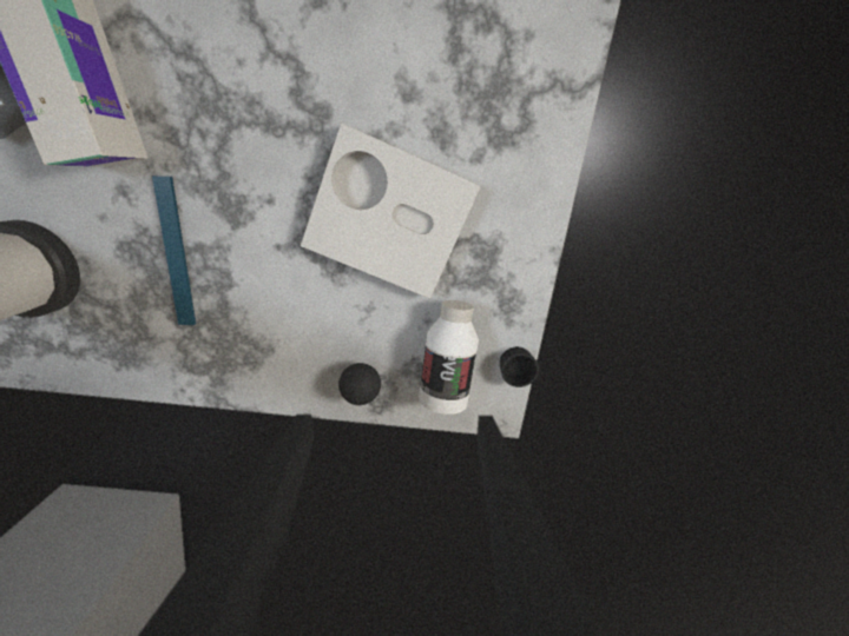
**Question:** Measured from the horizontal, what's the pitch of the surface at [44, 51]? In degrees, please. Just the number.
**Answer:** 0

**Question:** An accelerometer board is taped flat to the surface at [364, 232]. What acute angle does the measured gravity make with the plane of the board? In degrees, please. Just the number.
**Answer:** 90

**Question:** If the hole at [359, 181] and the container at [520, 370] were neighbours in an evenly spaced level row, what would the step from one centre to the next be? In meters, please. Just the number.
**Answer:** 0.24

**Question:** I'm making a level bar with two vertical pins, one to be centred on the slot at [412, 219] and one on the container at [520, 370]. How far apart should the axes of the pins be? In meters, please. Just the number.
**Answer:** 0.18

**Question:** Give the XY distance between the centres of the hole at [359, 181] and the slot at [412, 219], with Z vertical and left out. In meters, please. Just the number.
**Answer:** 0.06

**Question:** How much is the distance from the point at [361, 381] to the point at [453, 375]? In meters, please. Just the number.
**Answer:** 0.09

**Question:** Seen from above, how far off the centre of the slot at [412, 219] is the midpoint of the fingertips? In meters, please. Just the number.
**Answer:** 0.06

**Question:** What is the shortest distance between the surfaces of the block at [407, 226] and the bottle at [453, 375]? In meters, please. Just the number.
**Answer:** 0.01

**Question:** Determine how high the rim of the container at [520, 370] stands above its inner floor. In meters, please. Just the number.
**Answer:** 0.02

